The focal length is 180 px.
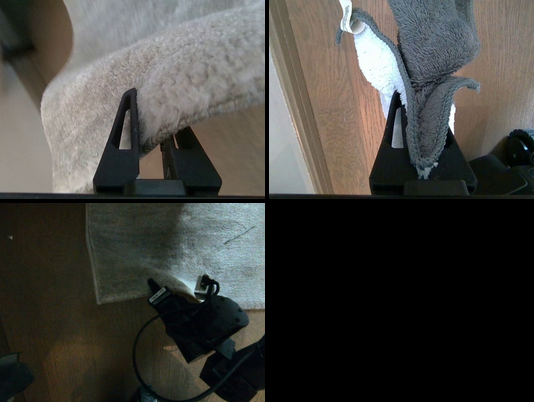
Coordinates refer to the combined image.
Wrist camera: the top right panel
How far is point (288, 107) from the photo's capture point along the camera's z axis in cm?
42.2

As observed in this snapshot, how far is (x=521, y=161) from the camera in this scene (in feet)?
1.435

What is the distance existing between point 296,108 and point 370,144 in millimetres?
234

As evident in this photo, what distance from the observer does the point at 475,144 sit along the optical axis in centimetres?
53.2

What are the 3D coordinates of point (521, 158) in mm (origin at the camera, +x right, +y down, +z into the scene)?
(295, 145, 443)

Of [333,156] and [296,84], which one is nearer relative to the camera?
[296,84]

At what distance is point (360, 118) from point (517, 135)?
16.98 inches

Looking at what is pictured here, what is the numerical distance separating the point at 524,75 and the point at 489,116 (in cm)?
13.6

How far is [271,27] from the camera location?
37.0 cm

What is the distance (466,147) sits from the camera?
53.5 cm

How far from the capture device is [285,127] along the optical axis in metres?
0.416

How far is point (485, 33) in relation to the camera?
16.50 inches

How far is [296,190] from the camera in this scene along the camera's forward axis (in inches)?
18.48

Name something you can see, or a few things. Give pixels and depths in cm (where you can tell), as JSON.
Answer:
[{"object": "cloth", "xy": [430, 55]}, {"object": "pale baseboard", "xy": [292, 96], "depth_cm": 43.2}]

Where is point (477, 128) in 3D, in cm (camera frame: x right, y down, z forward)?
(21.6, 8.3, 51.1)

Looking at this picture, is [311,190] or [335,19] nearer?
[335,19]

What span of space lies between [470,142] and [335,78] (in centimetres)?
42.0
